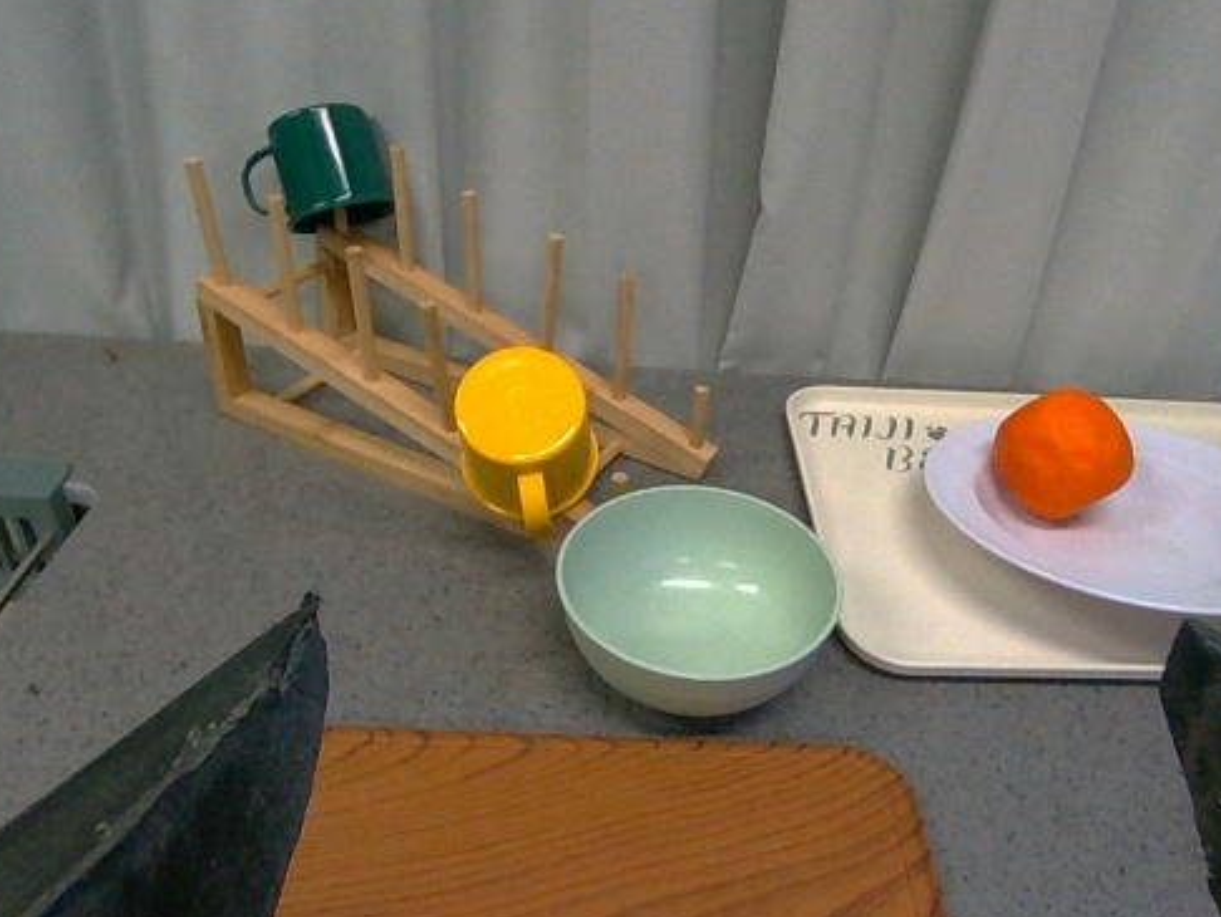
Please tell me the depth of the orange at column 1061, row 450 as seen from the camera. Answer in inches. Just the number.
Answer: 22.4
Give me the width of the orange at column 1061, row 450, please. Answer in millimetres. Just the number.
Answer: 73
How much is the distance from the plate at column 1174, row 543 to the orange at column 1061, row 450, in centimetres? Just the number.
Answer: 11.6
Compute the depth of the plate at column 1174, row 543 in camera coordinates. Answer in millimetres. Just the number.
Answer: 615
